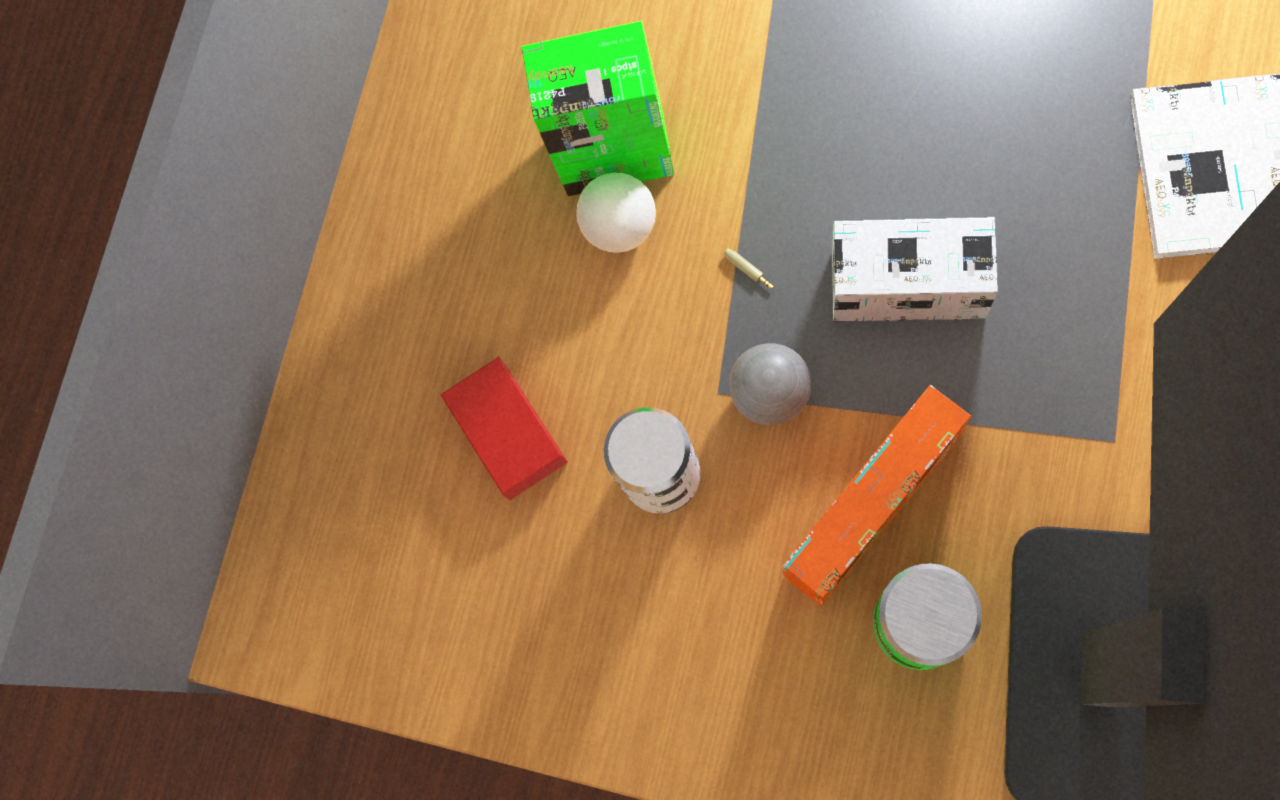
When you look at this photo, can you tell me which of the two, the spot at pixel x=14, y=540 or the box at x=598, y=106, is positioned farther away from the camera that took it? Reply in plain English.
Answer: the box at x=598, y=106
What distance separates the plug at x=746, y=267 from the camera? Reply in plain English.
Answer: The plug at x=746, y=267 sits about 4.1 feet away.
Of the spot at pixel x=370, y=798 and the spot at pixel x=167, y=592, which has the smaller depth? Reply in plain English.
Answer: Going with the spot at pixel x=167, y=592.
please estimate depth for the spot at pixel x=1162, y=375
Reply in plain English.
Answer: Close to 3.5 feet.
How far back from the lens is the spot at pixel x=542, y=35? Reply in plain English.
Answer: Around 4.4 feet.
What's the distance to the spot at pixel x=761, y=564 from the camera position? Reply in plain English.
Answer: Roughly 4.0 feet from the viewpoint.
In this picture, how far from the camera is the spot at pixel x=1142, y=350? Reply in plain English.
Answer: The camera is 4.0 feet from the spot at pixel x=1142, y=350.
